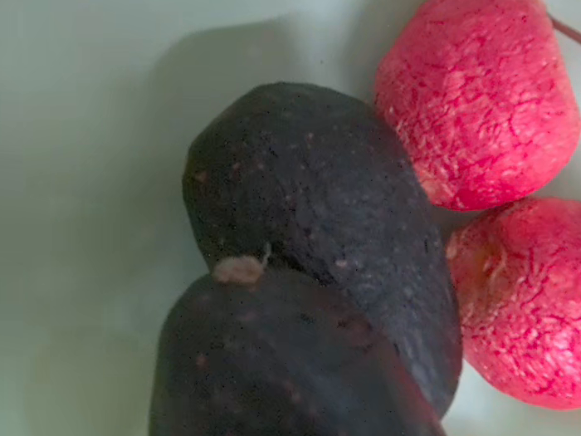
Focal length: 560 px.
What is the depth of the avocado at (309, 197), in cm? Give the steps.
Real span ≈ 6.8 cm
Edge pixels: (204, 129), (454, 292)
Span in the image = √((454 − 204)² + (292 − 129)²) = 298 px
Distance from the camera = focal length × real span ÷ span in the image = 560 × 6.8 ÷ 298 = 12.8 cm
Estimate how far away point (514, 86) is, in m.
0.134
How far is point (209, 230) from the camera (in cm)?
12.6
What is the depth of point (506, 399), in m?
0.196
